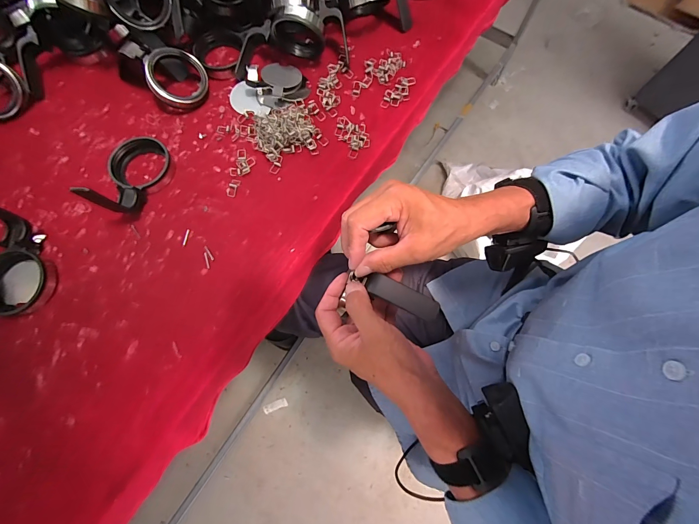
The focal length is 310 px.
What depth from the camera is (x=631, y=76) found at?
124.9 centimetres

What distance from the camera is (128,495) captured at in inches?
11.83

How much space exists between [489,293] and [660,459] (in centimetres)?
31.6

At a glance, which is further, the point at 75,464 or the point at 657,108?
the point at 657,108

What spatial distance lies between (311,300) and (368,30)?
0.418m

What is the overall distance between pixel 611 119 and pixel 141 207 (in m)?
1.573

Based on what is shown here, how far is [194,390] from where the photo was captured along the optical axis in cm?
33.1

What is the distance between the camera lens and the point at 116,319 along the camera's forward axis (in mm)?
345

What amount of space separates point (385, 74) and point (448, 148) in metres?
0.835

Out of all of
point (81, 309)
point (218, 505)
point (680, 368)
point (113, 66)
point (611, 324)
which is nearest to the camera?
point (680, 368)

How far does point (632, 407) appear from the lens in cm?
19.2

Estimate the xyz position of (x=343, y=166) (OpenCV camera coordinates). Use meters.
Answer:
(-0.008, -0.125, 0.408)

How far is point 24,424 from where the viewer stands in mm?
314

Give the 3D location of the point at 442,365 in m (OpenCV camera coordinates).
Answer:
(0.134, 0.148, 0.448)

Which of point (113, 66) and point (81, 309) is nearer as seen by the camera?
point (81, 309)

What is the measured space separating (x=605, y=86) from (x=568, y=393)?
156.3cm

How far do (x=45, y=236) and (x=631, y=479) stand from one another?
1.858 feet

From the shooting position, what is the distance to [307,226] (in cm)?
38.5

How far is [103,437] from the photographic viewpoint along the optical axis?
31.5 cm

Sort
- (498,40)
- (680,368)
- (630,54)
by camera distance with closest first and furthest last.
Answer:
(680,368) < (498,40) < (630,54)

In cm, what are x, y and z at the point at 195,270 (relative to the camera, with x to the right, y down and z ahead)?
(-17.9, 1.0, 36.3)

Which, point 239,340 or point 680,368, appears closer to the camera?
point 680,368

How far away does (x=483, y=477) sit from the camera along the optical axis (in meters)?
0.255
